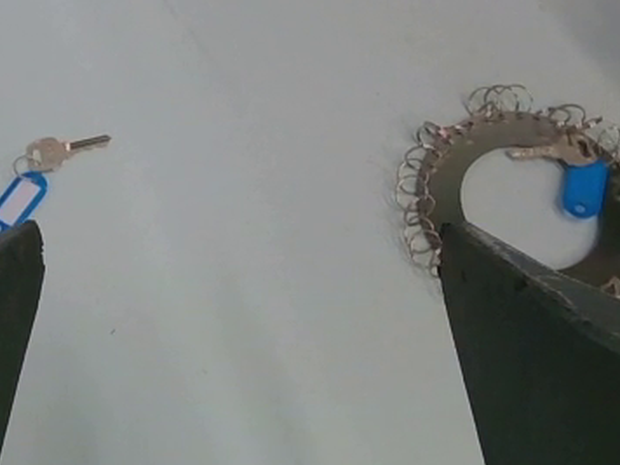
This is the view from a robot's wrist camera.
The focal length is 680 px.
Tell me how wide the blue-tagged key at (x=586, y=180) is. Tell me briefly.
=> Maybe 2.7cm.
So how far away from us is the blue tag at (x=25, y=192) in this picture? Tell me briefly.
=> Estimated at 42.2cm.
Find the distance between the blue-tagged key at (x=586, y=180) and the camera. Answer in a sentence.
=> That's 42.4cm.
